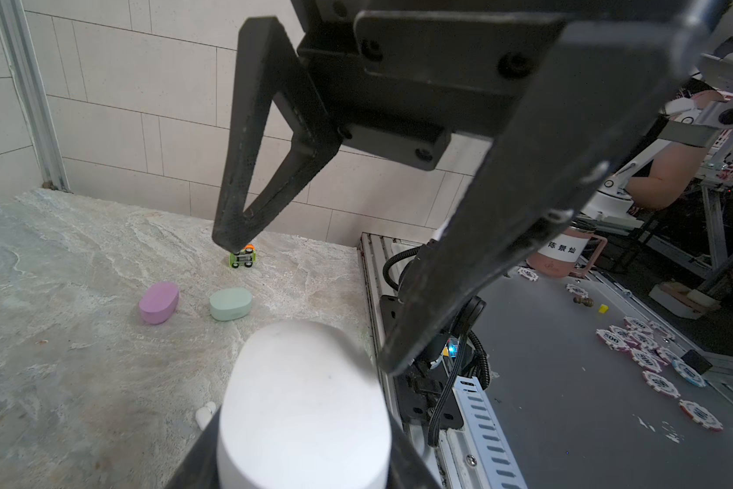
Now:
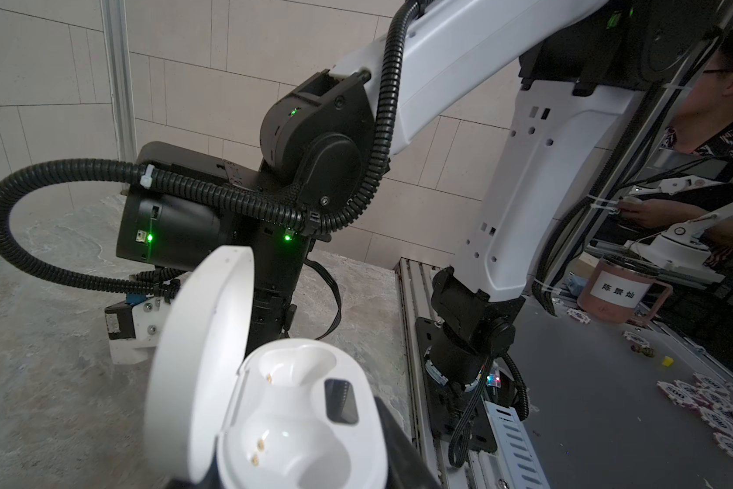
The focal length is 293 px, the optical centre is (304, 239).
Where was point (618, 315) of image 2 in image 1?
[562, 269]
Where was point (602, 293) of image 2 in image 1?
[548, 250]
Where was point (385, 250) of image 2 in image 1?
[346, 226]
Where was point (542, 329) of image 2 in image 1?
[498, 291]
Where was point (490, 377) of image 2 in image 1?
[452, 348]
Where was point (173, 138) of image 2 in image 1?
[97, 118]
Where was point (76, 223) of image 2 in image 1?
out of view
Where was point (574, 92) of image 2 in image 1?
moved
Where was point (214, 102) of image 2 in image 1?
[141, 72]
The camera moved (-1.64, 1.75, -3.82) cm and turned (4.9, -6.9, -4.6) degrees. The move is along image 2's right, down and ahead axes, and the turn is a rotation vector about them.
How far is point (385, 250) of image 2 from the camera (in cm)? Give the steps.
Same point in image 1: (346, 226)
Lens distortion: small
With the camera's turn undone = (346, 226) rotated by (-4.9, 6.9, 4.6) degrees = (383, 256)
Parallax in y = 256 - 250 = 6 px, too small to triangulate
Estimated depth: about 70.9 cm
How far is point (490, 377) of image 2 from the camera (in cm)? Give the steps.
Same point in image 1: (452, 348)
Lens distortion: small, but non-square pixels can throw off triangulation
Estimated depth: about 42.0 cm
